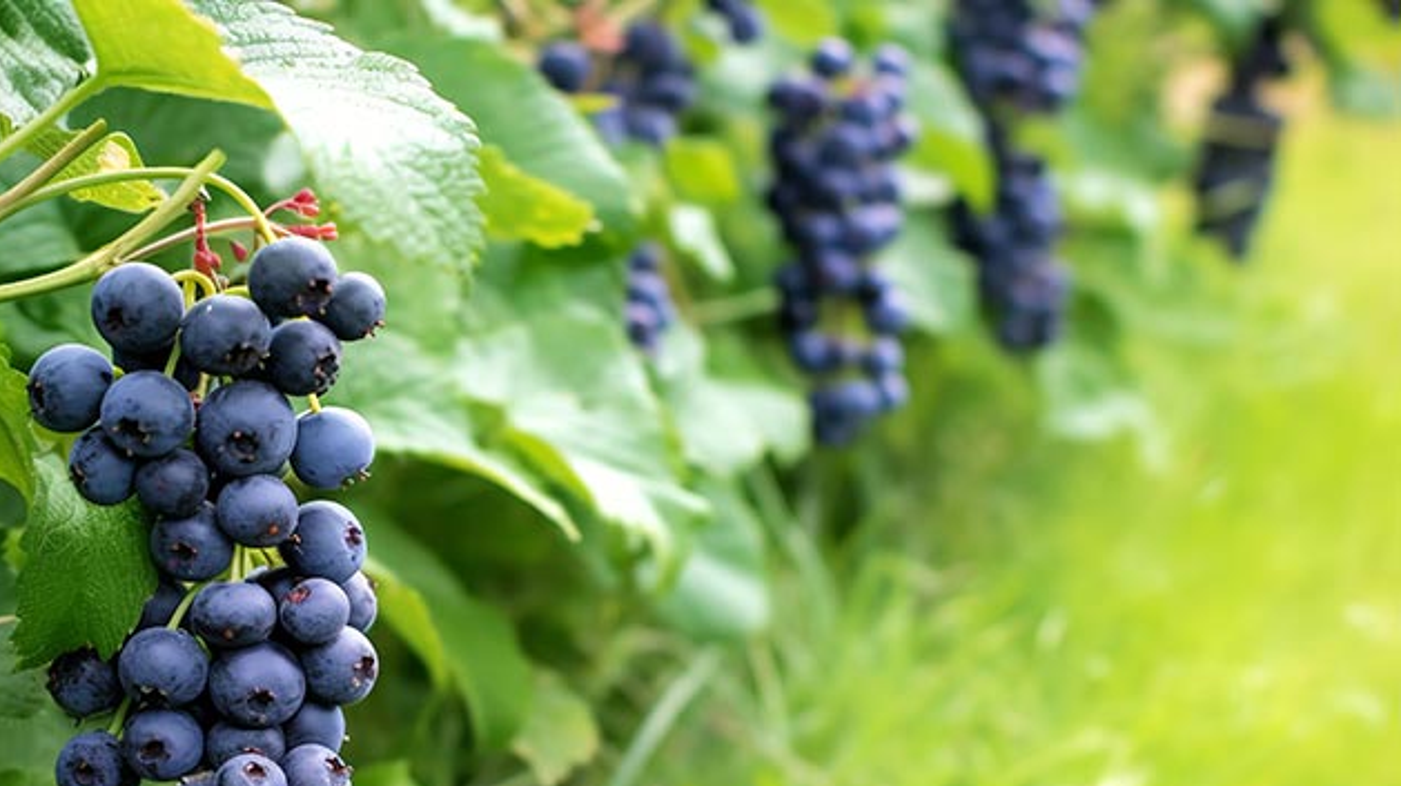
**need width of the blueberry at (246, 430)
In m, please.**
0.015 m

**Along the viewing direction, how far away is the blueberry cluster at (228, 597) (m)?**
0.384 m

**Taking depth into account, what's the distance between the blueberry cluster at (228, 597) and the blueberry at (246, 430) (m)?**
0.025 m

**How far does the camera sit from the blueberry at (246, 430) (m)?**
0.376 m

